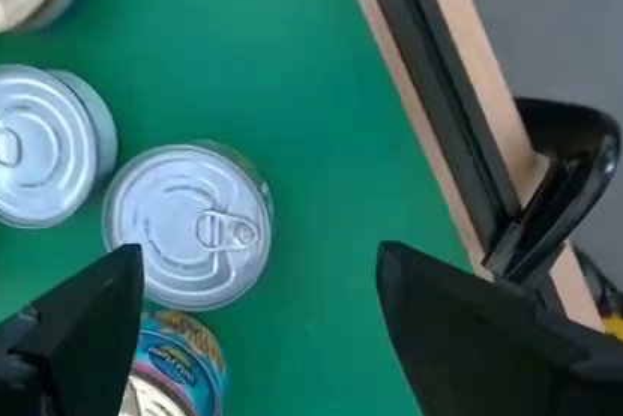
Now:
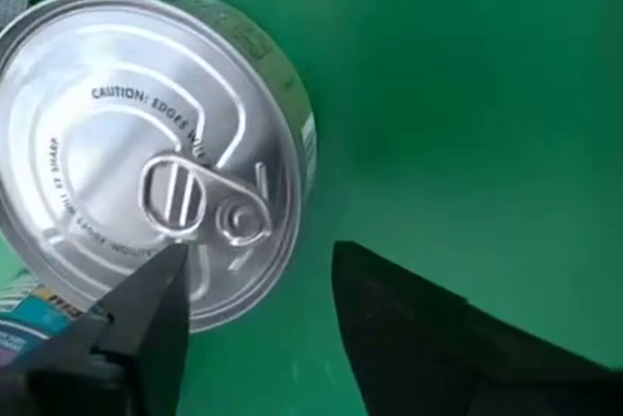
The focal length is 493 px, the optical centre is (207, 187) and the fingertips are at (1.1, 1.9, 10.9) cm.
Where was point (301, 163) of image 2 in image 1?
[265, 203]
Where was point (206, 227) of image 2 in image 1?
[228, 242]
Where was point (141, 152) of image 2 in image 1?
[192, 213]
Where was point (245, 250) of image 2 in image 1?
[248, 250]
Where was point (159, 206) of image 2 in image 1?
[204, 237]
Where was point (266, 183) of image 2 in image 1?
[251, 215]
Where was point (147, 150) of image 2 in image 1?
[194, 212]
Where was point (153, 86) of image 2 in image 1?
[194, 182]
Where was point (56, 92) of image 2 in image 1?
[146, 194]
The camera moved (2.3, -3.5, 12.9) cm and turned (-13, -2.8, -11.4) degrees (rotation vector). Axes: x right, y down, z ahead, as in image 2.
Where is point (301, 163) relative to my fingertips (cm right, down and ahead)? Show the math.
Same point in image 1: (265, 203)
Lens distortion: small
With the camera's turn undone = (265, 203) rotated by (13, 2.8, 11.4) degrees = (298, 104)
Disparity in y = 104 - 163 = -59 px
Pixels from centre = 104 - 187 = -83 px
Depth = (focal length * move down - pixels from centre * move ahead) / disparity = (493 * (-3.5) - (-83) * 12.9) / (-59) = (-1725.5 - (-1070.7)) / (-59) = -654.8 / (-59) = 11.1 cm
Right of the camera = (x - centre x) * depth / focal length = (301 - 207) * 11.1 / 493 = 2.1 cm
Down from the camera = (y - centre y) * depth / focal length = (163 - 187) * 11.1 / 493 = -0.5 cm
Offset = (right, down, depth) - fingertips = (2.1, -0.5, 11.1) - (1.1, 1.9, 10.9) = (1.0, -2.4, 0.2) cm
Would the fingertips close on that exact spot? no
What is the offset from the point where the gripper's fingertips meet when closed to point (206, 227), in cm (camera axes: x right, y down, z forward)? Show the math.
Same point in image 1: (228, 242)
Lens distortion: small
With the camera's turn undone = (228, 242) rotated by (13, 2.8, 11.4) degrees = (252, 136)
Disparity in y = 136 - 227 = -91 px
Pixels from centre = 136 - 187 = -51 px
Depth = (focal length * move down - pixels from centre * move ahead) / disparity = (493 * (-3.5) - (-51) * 12.9) / (-91) = (-1725.5 - (-657.9)) / (-91) = -1067.6 / (-91) = 11.7 cm
Right of the camera = (x - centre x) * depth / focal length = (206 - 207) * 11.7 / 493 = 0.0 cm
Down from the camera = (y - centre y) * depth / focal length = (227 - 187) * 11.7 / 493 = 0.9 cm
Offset = (right, down, depth) - fingertips = (0.0, 0.9, 11.7) - (1.1, 1.9, 10.9) = (-1.1, -1.0, 0.8) cm
Would the fingertips close on that exact spot? maybe
